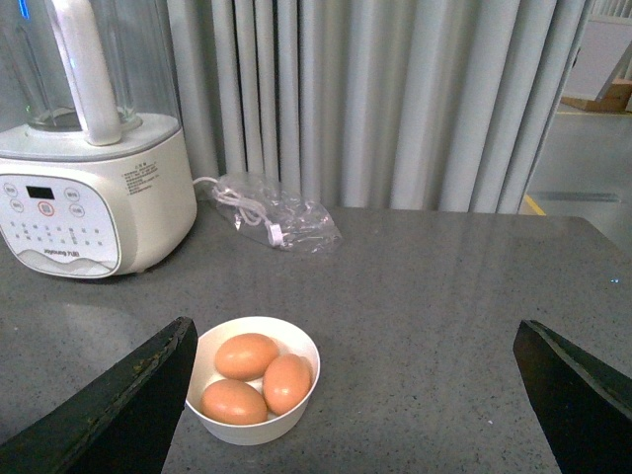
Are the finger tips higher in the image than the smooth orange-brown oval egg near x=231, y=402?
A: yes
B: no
A: yes
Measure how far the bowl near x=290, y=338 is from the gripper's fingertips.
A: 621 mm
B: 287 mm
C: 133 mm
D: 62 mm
B: 287 mm
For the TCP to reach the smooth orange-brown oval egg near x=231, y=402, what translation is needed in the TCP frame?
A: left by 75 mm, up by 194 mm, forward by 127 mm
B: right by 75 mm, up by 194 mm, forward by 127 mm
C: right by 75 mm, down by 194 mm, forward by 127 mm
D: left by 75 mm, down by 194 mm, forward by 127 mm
D: left by 75 mm, down by 194 mm, forward by 127 mm
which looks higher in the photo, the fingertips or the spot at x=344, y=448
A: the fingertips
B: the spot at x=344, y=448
A: the fingertips
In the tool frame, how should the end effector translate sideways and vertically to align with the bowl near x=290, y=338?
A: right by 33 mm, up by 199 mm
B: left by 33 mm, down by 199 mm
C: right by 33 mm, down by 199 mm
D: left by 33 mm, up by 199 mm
B: left by 33 mm, down by 199 mm
